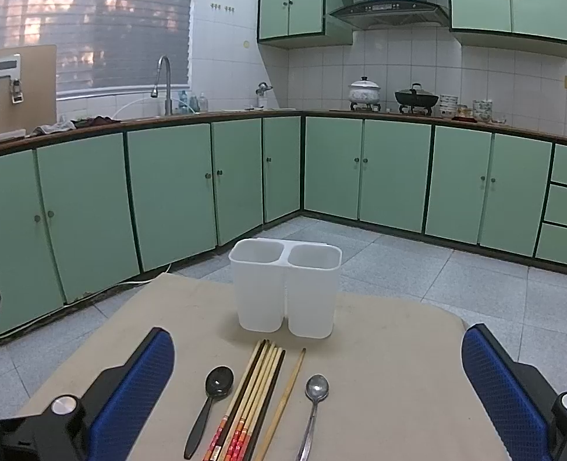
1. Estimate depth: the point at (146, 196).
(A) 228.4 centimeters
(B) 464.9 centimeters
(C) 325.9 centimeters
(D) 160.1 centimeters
D
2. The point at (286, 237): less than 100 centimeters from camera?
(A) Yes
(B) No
B
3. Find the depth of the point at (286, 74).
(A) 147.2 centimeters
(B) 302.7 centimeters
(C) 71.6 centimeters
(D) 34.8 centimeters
B
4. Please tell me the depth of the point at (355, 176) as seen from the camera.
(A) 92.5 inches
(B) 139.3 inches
A
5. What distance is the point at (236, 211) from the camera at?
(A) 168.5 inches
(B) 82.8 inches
B
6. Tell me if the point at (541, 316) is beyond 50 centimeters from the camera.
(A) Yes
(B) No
A
